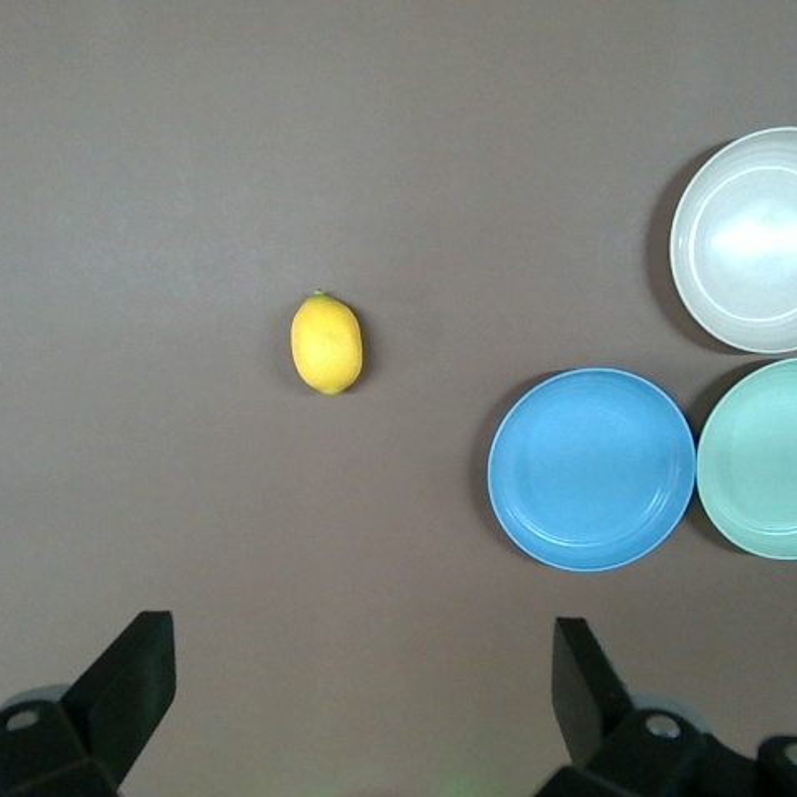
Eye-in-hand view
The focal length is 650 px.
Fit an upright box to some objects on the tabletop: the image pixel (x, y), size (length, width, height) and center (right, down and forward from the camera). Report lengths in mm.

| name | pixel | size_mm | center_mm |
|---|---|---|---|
| blue plate | [590, 469] | [193, 193, 18] | [185, 70, 620] |

